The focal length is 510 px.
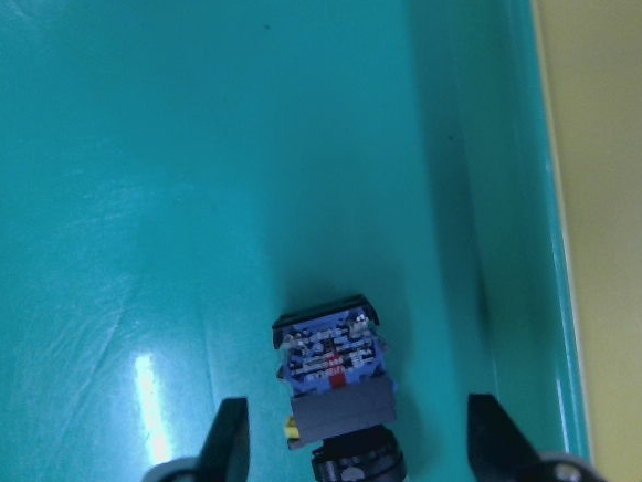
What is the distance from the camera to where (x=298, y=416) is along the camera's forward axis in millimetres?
164

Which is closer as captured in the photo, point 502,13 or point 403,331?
point 502,13

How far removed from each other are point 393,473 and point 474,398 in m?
0.042

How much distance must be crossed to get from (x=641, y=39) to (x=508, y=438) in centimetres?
16.6

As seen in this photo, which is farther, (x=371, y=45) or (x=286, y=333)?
(x=371, y=45)

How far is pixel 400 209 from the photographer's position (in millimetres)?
195

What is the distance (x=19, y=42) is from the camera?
0.626 feet

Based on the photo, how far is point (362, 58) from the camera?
194 mm

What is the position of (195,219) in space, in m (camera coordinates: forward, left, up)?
(0.193, 0.047, 0.008)

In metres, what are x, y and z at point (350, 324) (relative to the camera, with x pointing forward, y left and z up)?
(0.166, -0.010, -0.027)

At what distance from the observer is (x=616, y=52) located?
19.8 cm

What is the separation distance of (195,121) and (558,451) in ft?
0.515

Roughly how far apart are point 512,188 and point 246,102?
101 mm

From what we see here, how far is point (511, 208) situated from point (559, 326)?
0.042m

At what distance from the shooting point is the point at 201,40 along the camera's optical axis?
0.192 metres

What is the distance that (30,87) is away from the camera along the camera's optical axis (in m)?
0.191

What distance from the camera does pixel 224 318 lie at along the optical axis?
0.194 metres

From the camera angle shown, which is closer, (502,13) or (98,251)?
(502,13)

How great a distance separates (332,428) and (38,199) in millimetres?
136

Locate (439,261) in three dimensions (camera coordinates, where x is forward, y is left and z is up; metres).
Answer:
(0.195, -0.045, -0.008)

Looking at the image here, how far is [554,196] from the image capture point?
0.166 meters
